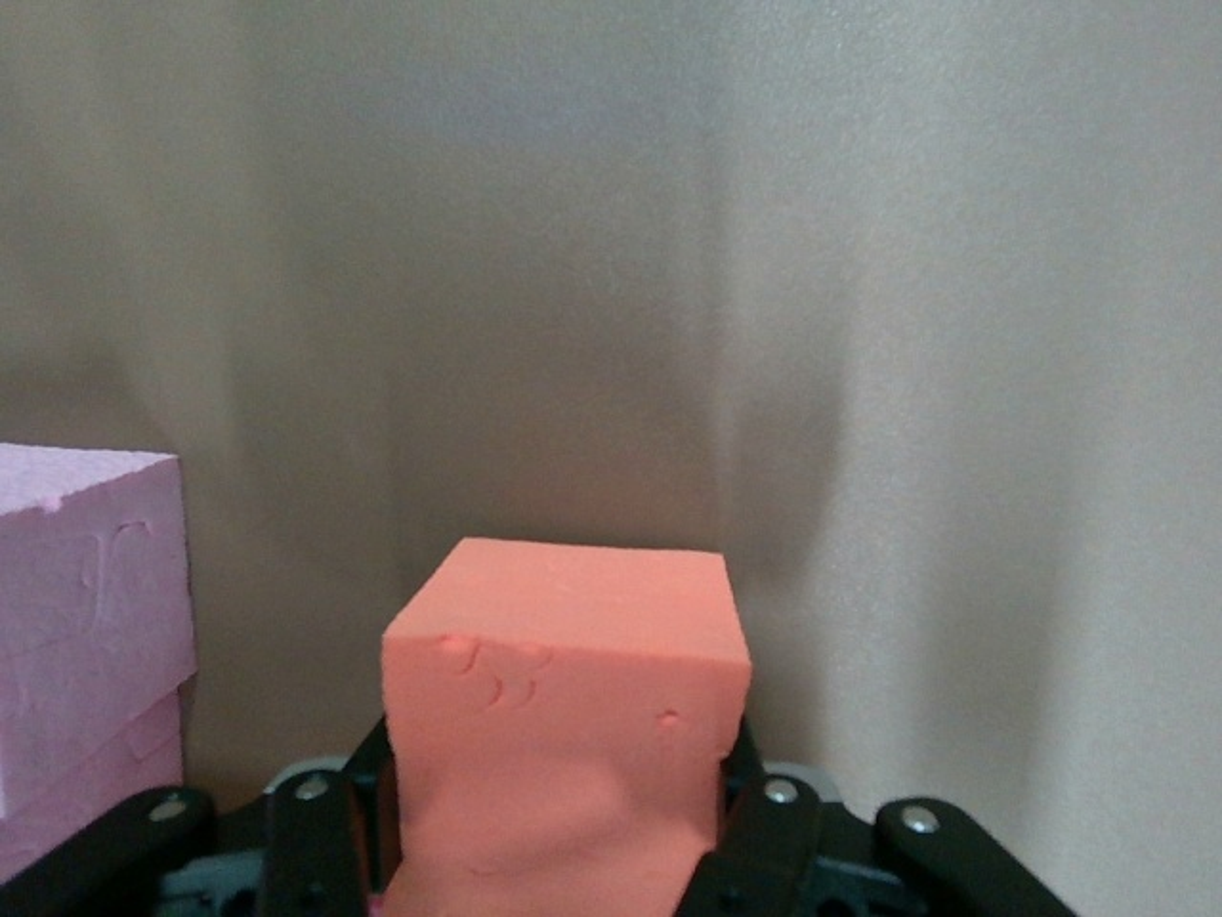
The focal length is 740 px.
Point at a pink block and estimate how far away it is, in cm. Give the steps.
Position in the image: (96, 602)
Edges: (97, 451), (97, 767)
Span in pixels = 767 - 451 = 316 px
Actual span ≈ 7.7 cm
Depth = focal length * actual span / span in pixels = 740 * 7.7 / 316 = 18.0 cm
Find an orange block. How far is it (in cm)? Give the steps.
Position in the image: (566, 682)
Edges: (390, 727), (737, 727)
Span in pixels = 737 - 390 = 347 px
Actual span ≈ 5.9 cm
Depth = focal length * actual span / span in pixels = 740 * 5.9 / 347 = 12.6 cm
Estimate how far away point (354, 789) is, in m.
0.115
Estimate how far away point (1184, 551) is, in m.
0.167
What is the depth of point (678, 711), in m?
0.122
